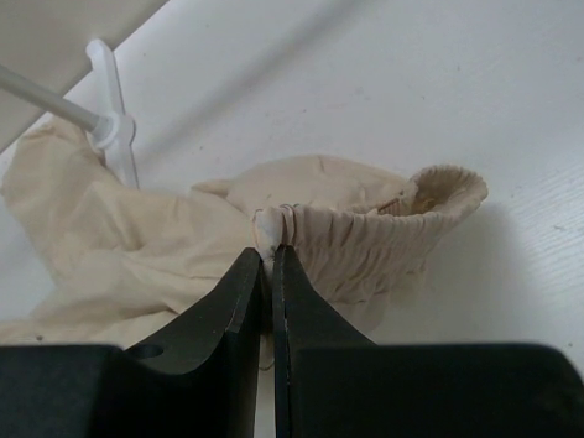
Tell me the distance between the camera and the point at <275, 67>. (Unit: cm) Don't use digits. Fifty-four centimetres.
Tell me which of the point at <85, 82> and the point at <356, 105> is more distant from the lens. The point at <85, 82>.
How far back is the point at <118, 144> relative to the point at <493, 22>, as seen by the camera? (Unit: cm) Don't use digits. Twenty-one centimetres.
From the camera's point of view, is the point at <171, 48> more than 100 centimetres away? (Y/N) N.
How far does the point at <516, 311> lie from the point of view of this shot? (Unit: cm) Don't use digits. Thirty-four centimetres.
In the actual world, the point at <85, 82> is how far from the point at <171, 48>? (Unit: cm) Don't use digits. Nineteen centimetres.
